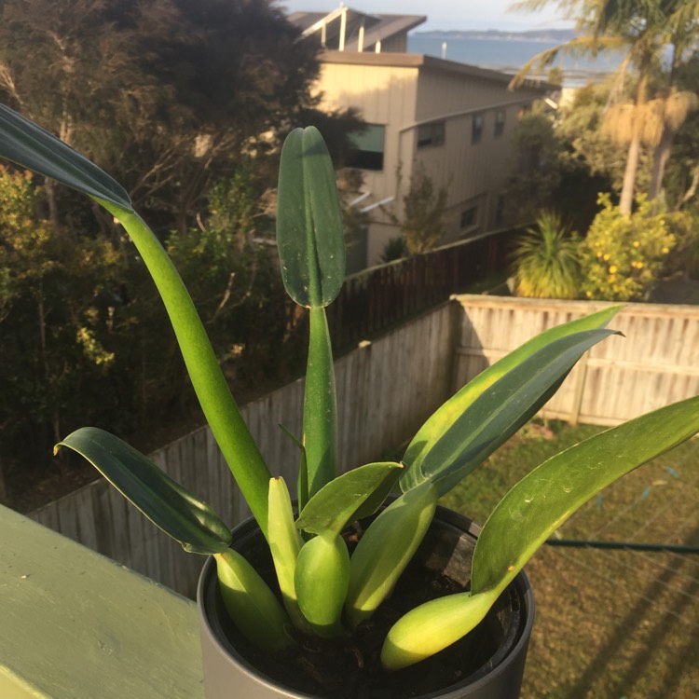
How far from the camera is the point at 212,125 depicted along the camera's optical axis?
27.8ft

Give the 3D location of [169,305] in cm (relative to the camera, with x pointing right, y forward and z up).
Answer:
(-18, 65, 4)

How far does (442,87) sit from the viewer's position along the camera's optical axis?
13820 millimetres

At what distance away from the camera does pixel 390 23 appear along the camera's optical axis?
61.2 feet

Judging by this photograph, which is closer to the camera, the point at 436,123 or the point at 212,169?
the point at 212,169

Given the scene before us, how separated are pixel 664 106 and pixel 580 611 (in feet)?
35.8

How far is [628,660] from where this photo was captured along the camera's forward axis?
4484mm

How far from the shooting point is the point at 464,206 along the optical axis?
16.5 metres

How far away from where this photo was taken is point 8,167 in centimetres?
569

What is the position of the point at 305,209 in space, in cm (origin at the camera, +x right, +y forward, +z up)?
(-6, 82, 17)

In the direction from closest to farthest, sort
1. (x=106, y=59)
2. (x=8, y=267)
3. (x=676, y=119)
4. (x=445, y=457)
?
(x=445, y=457), (x=8, y=267), (x=106, y=59), (x=676, y=119)

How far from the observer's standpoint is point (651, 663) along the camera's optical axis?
176 inches

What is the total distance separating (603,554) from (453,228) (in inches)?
455

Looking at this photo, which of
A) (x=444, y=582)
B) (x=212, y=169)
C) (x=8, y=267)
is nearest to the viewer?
(x=444, y=582)

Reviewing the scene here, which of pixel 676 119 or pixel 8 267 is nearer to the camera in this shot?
pixel 8 267

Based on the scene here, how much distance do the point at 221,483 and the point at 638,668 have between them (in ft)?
10.3

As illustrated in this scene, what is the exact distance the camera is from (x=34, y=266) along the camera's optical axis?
4.18 metres

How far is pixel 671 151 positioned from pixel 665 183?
688mm

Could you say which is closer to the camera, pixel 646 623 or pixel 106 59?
pixel 646 623

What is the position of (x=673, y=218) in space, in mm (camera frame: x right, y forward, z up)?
(5992, 12148, 2423)

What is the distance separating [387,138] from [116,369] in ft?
32.3

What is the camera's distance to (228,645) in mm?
620

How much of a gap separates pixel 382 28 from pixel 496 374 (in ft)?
64.8
